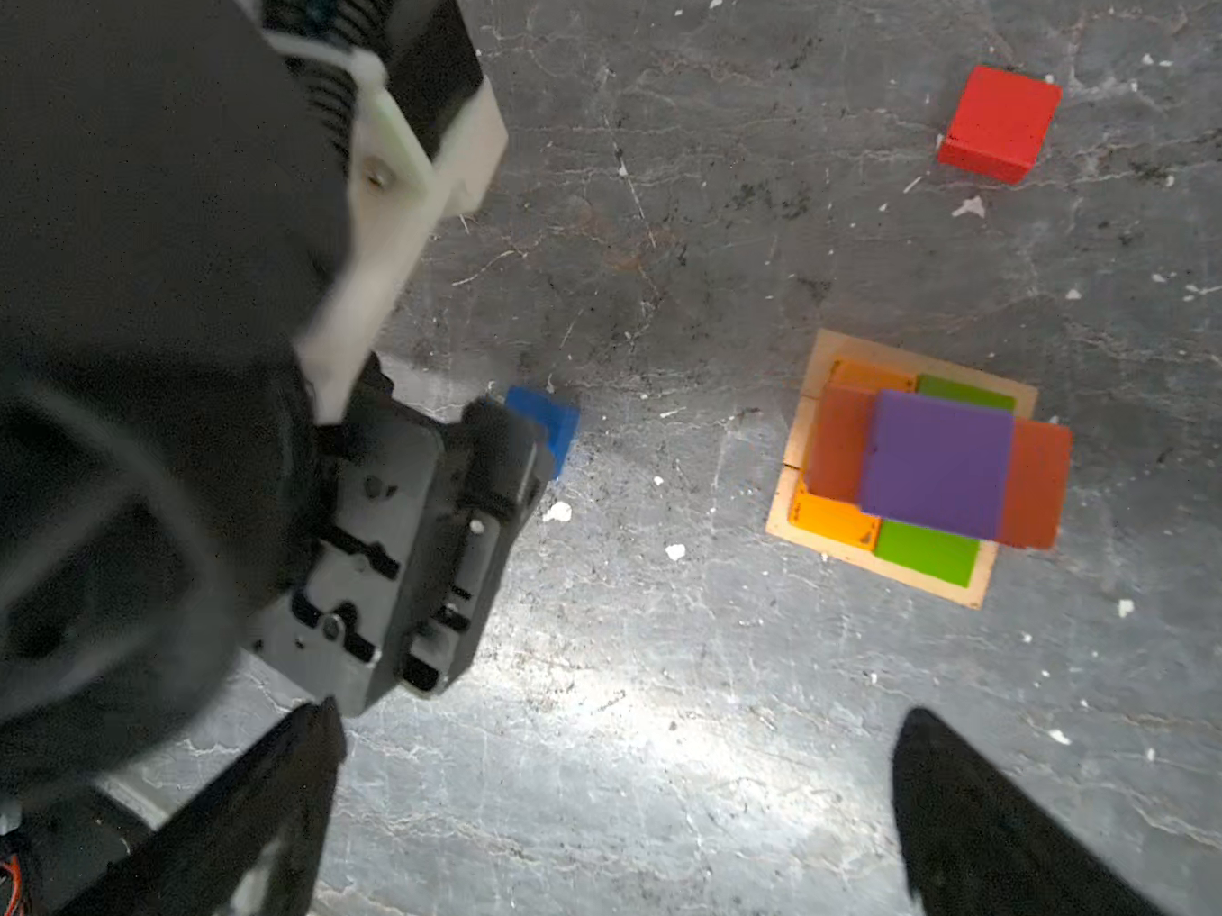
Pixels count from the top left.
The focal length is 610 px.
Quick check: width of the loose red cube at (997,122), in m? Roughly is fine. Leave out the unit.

0.03

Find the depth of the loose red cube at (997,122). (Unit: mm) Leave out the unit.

216

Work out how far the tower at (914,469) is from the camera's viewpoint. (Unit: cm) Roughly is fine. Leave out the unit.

15

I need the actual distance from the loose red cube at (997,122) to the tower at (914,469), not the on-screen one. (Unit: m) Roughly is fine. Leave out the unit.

0.14

